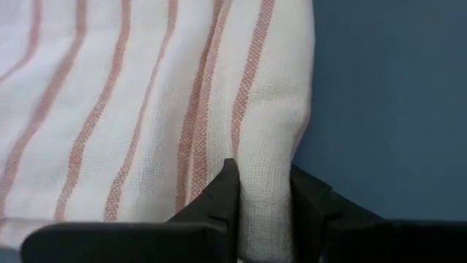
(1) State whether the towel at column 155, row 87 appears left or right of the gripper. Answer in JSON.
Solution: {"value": "left"}
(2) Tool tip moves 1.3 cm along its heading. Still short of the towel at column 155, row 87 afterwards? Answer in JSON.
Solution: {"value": true}
